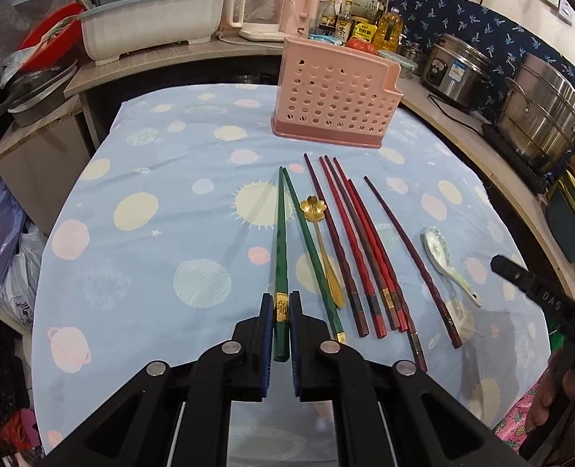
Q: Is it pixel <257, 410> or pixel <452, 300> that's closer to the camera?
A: Pixel <257, 410>.
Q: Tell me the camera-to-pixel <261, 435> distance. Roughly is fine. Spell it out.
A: Thirteen centimetres.
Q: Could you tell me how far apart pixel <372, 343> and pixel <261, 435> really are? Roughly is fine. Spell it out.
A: Twelve centimetres.
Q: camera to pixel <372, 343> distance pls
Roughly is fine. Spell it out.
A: Nineteen centimetres.
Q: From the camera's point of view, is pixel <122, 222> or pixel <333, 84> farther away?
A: Pixel <333, 84>.
